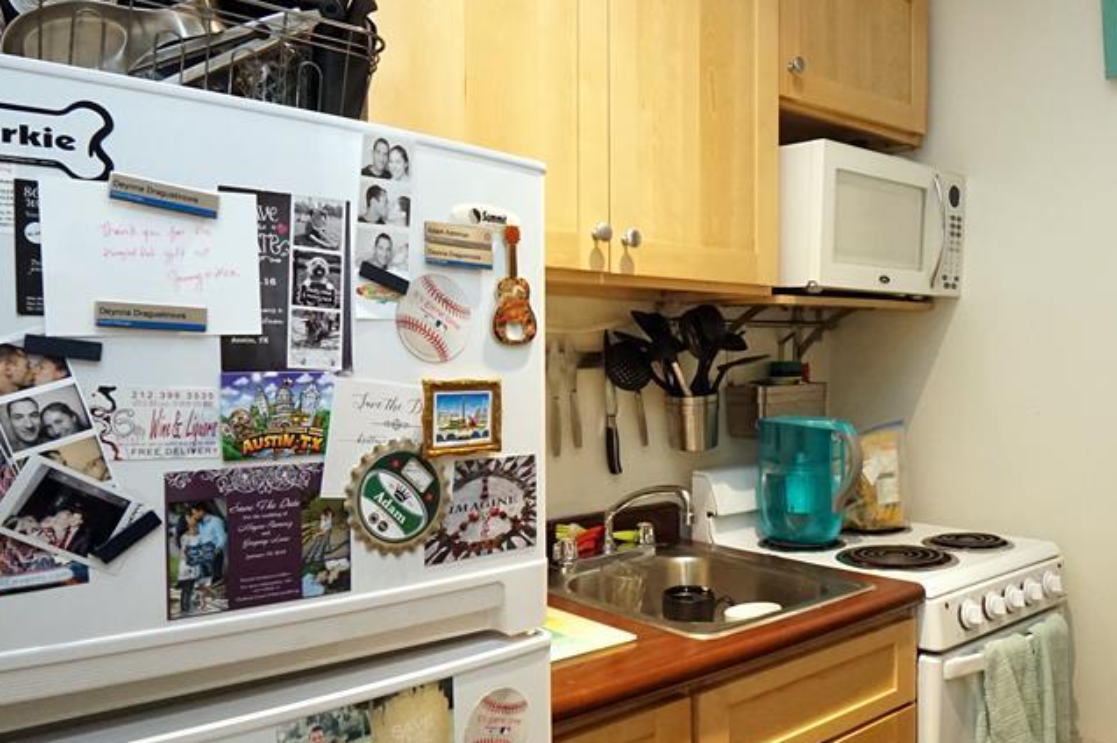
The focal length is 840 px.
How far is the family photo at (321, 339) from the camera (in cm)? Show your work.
Endpoints: (317, 308), (317, 370)
Real size ≈ 5.5 cm
Size in pixels = 370 - 308 = 62 px
Distance from the camera = focal length × real size / size in pixels = 840 × 5.5 / 62 = 74.5 cm
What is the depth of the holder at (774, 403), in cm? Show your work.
Endpoints: (722, 410), (827, 404)
Real size ≈ 26.1 cm
Size in pixels = √((827 - 722)² + (410 - 404)²) = 105 px
Distance from the camera = focal length × real size / size in pixels = 840 × 26.1 / 105 = 208.8 cm
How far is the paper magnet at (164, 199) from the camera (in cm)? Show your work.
Endpoints: (108, 186), (220, 208)
Real size ≈ 8.5 cm
Size in pixels = √((220 - 108)² + (208 - 186)²) = 114 px
Distance from the camera = focal length × real size / size in pixels = 840 × 8.5 / 114 = 62.6 cm
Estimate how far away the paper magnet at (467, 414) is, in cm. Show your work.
Endpoints: (422, 418), (502, 418)
Real size ≈ 7.5 cm
Size in pixels = 502 - 422 = 80 px
Distance from the camera = focal length × real size / size in pixels = 840 × 7.5 / 80 = 78.8 cm
